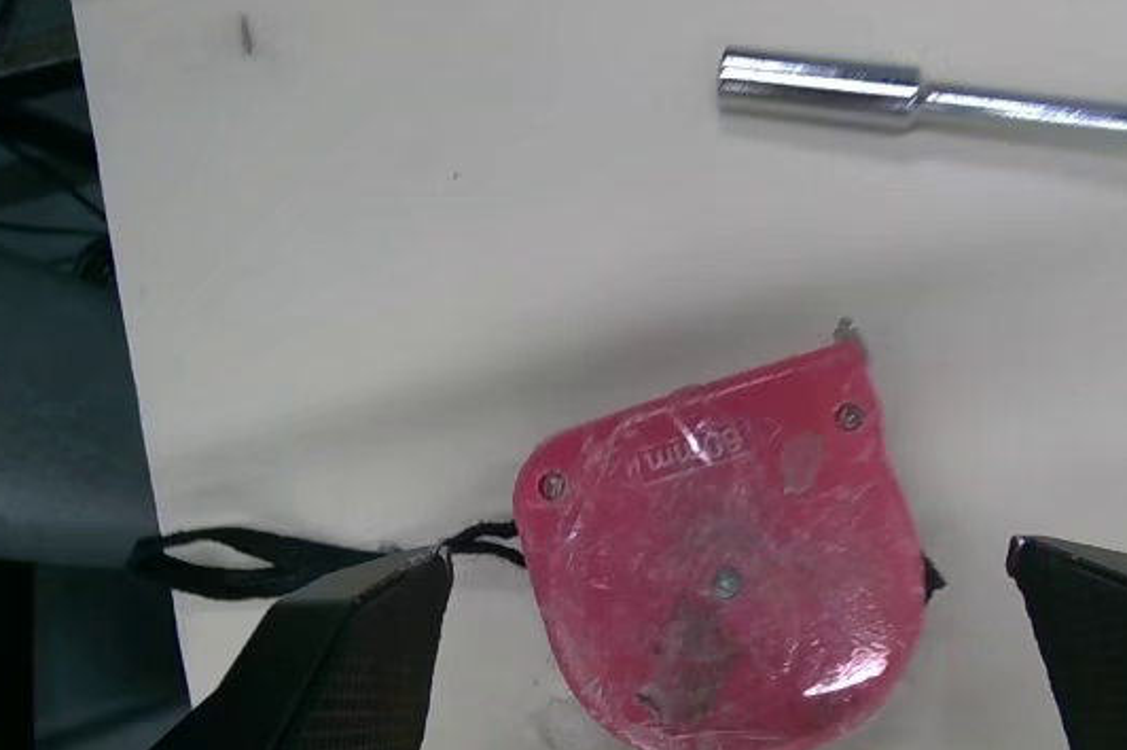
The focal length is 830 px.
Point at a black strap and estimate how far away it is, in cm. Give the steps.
Pixel: (297, 560)
Endpoints: (260, 530), (260, 596)
Size in pixels = 596 − 530 = 66 px
True size ≈ 1.2 cm
Distance from the camera = focal length × true size / size in pixels = 830 × 1.2 / 66 = 15.1 cm
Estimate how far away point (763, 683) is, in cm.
12.4
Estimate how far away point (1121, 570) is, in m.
0.083
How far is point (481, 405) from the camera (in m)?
0.153
